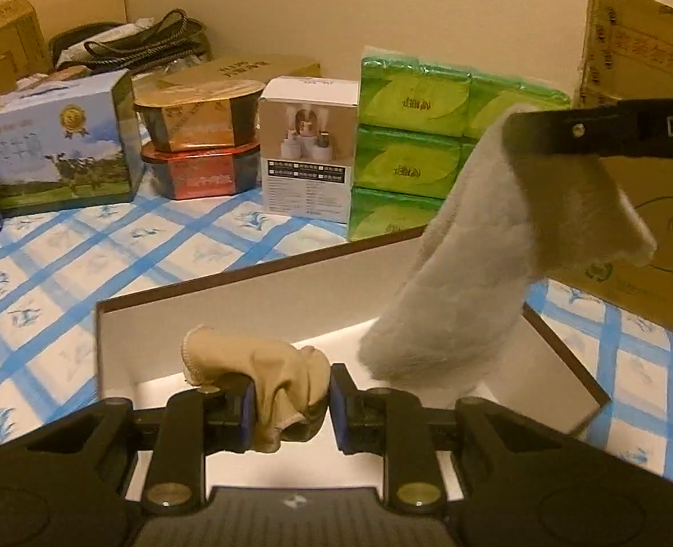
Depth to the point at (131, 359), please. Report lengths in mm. ~360mm.
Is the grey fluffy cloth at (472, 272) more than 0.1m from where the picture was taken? Yes.
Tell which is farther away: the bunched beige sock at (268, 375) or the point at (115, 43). The point at (115, 43).
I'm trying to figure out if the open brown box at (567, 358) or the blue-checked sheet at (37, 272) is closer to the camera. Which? The open brown box.
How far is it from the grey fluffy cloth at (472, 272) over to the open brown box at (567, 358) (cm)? ~19.8cm.
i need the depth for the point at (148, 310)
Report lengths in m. ~0.335m.
